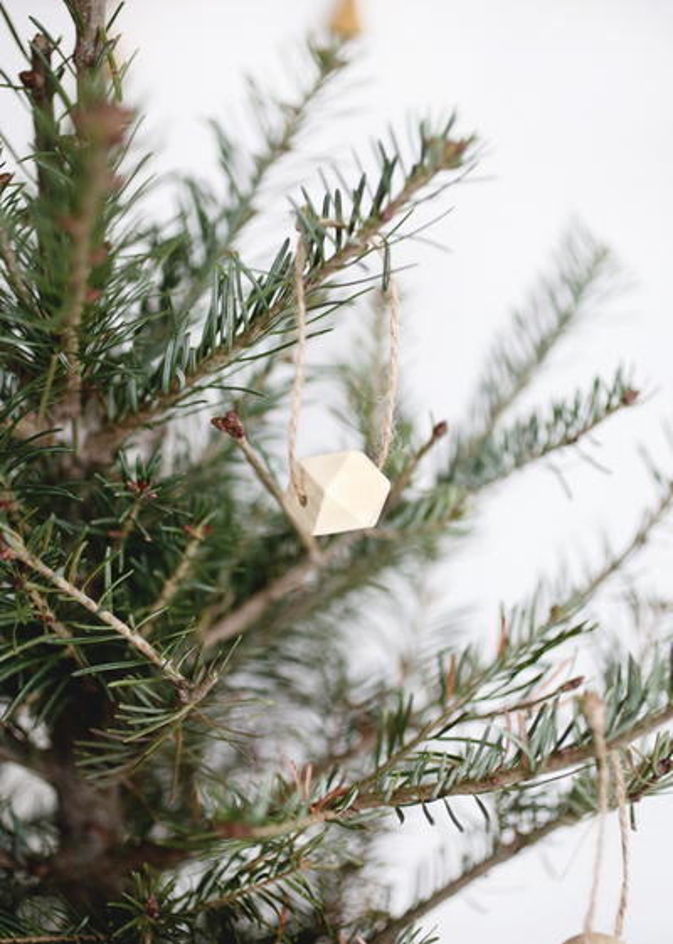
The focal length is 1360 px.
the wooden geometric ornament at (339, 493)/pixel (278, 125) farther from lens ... Pixel (278, 125)
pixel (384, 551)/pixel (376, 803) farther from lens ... Pixel (384, 551)
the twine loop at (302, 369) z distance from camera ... 36 centimeters
